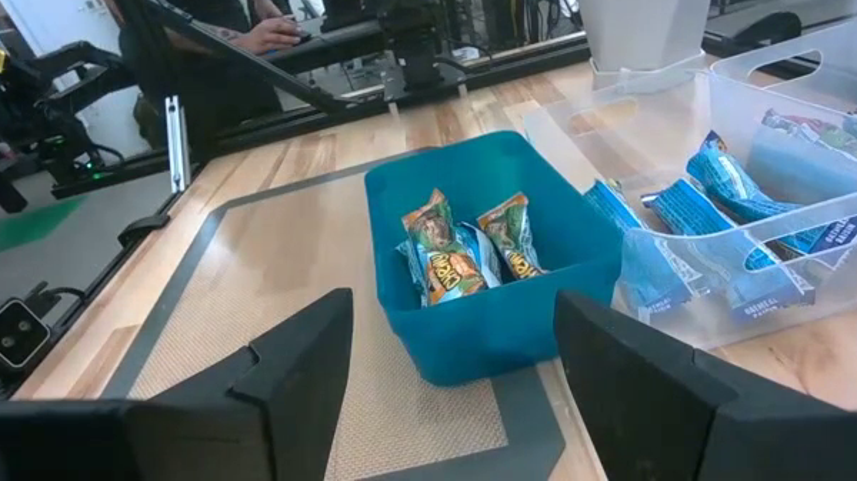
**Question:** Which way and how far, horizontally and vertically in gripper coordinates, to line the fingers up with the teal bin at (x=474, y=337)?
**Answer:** right by 22 mm and down by 80 mm

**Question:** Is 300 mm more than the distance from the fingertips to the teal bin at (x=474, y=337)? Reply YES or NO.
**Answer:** YES

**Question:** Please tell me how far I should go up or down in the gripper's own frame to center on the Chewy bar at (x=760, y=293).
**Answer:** down by 53 mm

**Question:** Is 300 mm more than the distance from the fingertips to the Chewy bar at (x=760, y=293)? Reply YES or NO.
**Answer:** YES

